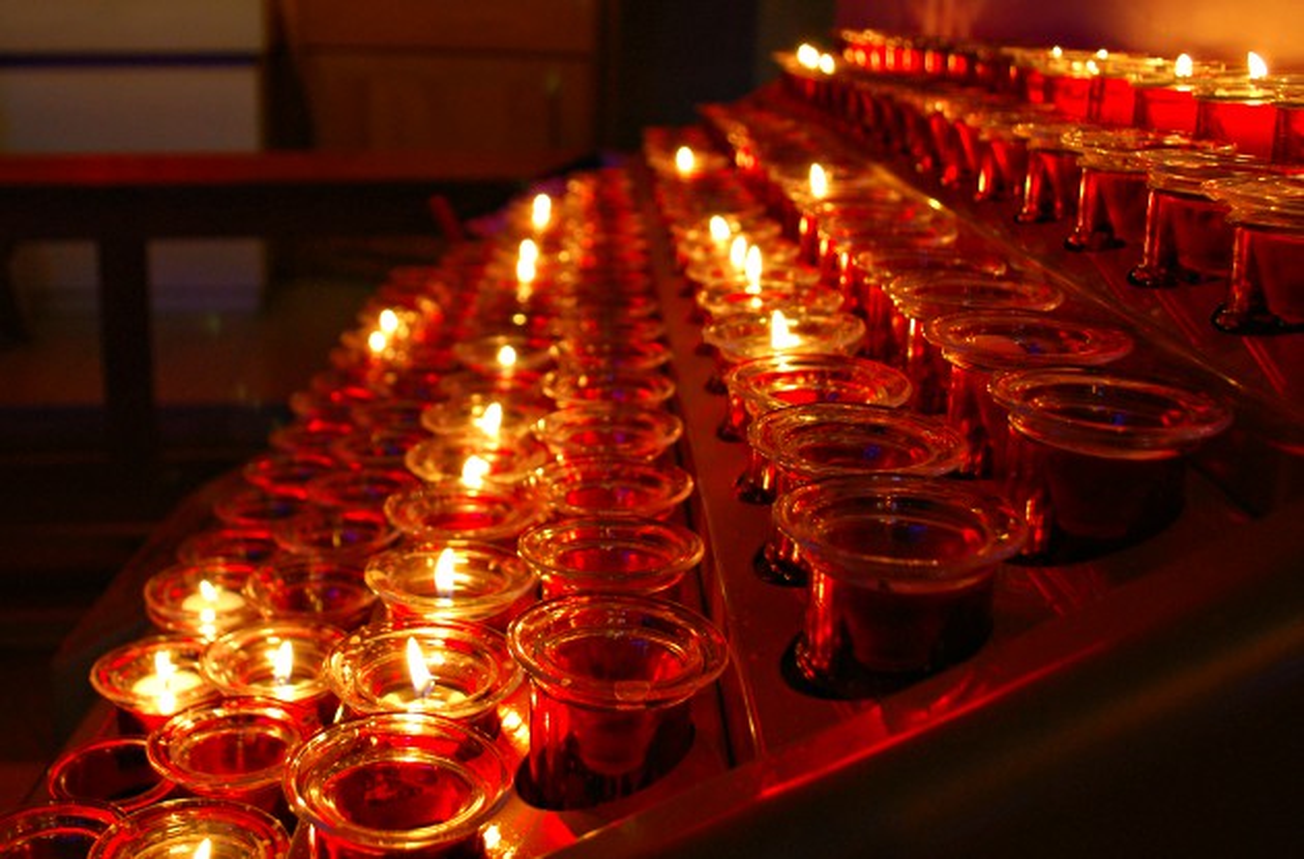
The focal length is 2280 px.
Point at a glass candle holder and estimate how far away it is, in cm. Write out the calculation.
Location: (895, 574)
Edge pixels: (795, 653), (996, 495)
Size in the image = sqrt((996 - 795)^2 + (653 - 495)^2) = 256 px
True size ≈ 7.0 cm
Distance from the camera = focal length * true size / size in the image = 2280 * 7.0 / 256 = 62.3 cm
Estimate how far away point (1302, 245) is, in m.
0.656
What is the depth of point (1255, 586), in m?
0.507
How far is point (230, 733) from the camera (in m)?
0.732
